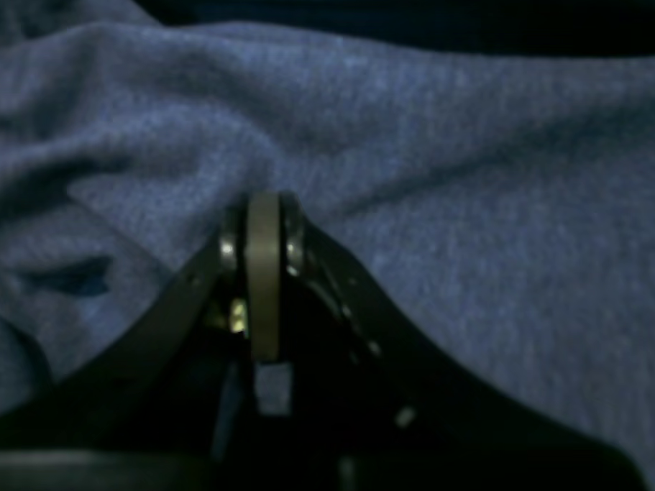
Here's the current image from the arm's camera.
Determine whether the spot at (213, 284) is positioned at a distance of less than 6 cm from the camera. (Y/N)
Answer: N
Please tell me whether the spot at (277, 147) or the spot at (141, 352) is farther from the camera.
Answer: The spot at (277, 147)
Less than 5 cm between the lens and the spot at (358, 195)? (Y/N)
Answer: N
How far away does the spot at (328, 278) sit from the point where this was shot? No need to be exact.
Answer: Approximately 8 cm
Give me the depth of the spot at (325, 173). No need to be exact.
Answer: Approximately 12 cm
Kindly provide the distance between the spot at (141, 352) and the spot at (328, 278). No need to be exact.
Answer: Approximately 4 cm
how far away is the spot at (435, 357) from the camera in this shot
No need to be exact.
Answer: Approximately 6 cm
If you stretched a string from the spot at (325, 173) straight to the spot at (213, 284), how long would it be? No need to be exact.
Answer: Approximately 5 cm
